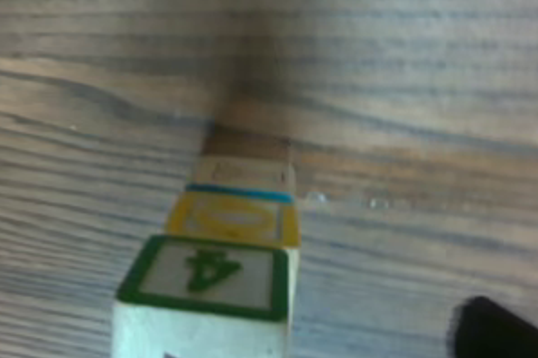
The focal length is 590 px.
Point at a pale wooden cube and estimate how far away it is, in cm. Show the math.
Location: (201, 335)
Edges: (112, 336), (287, 336)
Apparent size = 287 - 112 = 175 px
True size ≈ 2.9 cm
Depth = focal length · true size / apparent size = 590 · 2.9 / 175 = 9.8 cm
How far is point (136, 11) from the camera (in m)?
0.18
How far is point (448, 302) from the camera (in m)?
0.18
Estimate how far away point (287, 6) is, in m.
0.17
